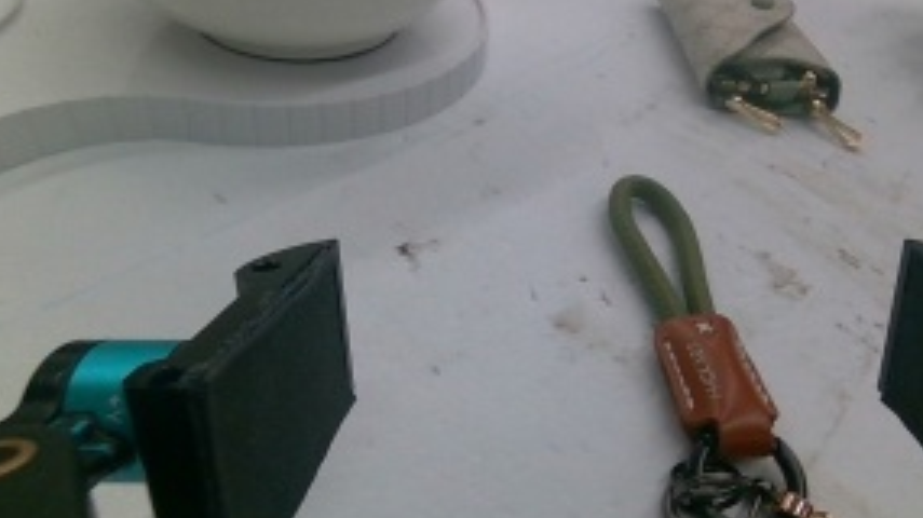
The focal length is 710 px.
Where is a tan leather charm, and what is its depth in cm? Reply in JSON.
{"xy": [717, 390], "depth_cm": 16.4}
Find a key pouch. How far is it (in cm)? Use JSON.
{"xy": [762, 69], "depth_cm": 28.7}
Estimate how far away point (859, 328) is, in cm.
21.0
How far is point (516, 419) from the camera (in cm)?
16.5
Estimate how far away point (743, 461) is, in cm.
16.5
